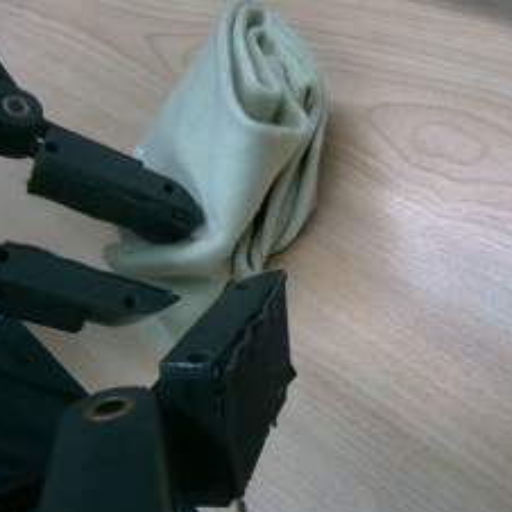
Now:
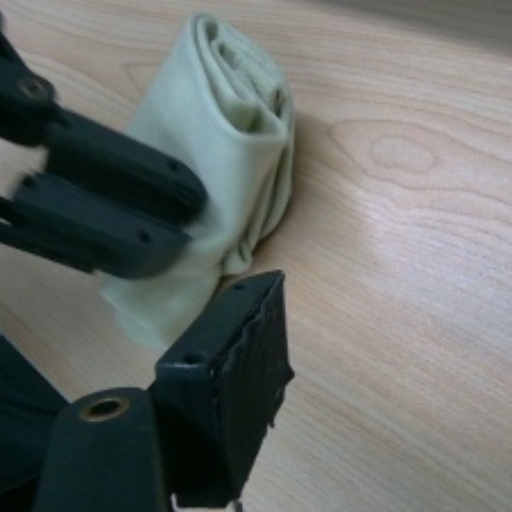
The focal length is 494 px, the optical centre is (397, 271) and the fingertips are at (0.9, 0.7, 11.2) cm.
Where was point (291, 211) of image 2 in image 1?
[324, 199]
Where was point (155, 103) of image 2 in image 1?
[184, 87]
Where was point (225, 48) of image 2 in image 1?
[264, 37]
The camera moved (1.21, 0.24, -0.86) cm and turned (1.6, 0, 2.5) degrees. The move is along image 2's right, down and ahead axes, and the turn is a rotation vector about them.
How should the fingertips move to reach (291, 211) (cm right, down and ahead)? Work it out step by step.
In image 1: (324, 199)
Lens distortion: small
With the camera's turn undone = (324, 199) rotated by (-1.6, 0, -2.5) degrees = (322, 216)
Shift in x = 322 − 291 = 31 px
Pixels from centre = 322 − 397 = -75 px
Depth = (focal length × move right − pixels from centre × move ahead) / shift = (494 × 1.21 − (-75) × (-0.86)) / 31 = (597.74 − 64.5) / 31 = 533.24 / 31 = 17.2 cm
Right of the camera = (x − centre x) × depth / focal length = (291 − 397) × 17.2 / 494 = -3.7 cm
Down from the camera = (y − centre y) × depth / focal length = (211 − 271) × 17.2 / 494 = -2.1 cm
Offset = (right, down, depth) − fingertips = (-3.7, -2.1, 17.2) − (0.9, 0.7, 11.2) = (-4.6, -2.8, 6.0) cm
Is that point where the fingertips would close? no
